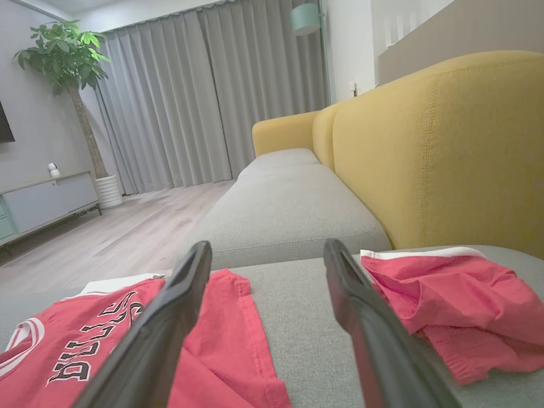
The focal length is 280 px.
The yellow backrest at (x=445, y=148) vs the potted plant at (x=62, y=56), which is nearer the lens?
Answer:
the yellow backrest
